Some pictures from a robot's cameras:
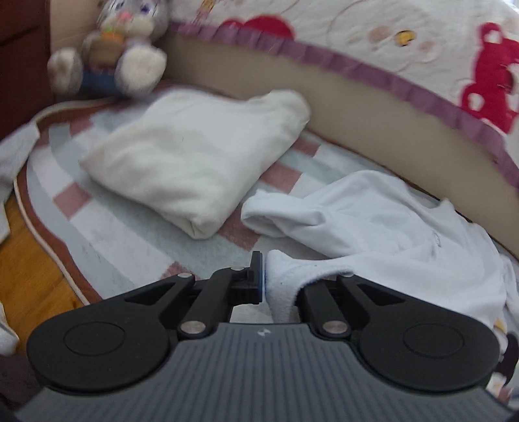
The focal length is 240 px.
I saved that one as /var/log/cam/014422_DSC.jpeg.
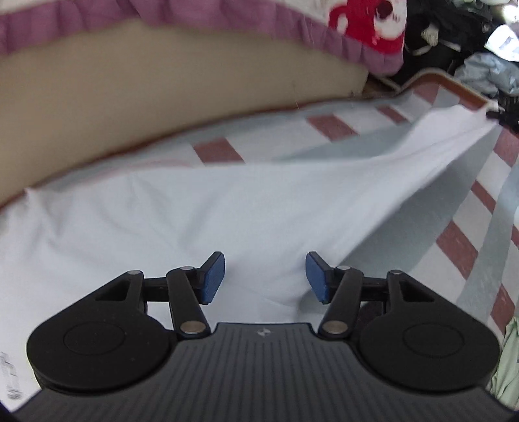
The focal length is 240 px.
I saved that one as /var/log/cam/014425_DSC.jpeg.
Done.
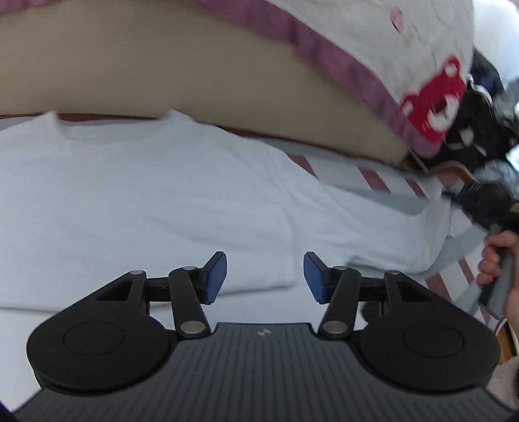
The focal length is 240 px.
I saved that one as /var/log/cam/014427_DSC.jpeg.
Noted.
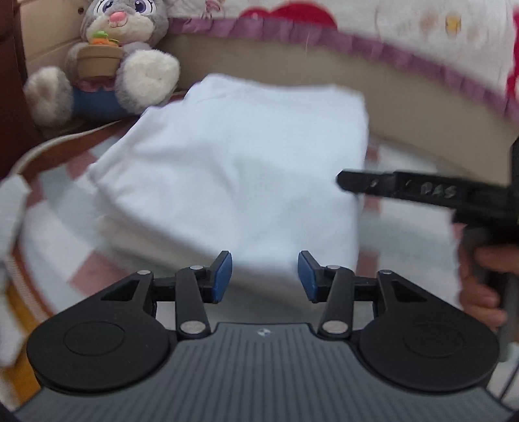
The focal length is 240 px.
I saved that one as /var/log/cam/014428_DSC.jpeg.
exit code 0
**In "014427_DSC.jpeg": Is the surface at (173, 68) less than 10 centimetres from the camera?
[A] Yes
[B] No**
B

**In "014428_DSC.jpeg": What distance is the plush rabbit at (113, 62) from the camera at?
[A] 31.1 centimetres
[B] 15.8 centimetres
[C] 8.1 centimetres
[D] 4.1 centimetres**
A

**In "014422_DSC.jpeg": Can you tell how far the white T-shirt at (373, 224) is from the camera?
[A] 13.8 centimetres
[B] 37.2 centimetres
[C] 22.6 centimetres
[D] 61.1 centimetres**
B

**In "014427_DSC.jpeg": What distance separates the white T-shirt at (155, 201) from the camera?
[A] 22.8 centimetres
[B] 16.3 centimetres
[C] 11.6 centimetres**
A

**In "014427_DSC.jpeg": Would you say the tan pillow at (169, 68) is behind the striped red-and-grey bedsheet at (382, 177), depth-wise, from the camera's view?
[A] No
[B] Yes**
A

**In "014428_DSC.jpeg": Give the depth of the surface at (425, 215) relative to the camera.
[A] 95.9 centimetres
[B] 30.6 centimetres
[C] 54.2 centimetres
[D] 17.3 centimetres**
B

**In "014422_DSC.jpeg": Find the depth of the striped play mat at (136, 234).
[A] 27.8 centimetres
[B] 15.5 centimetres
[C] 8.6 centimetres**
A

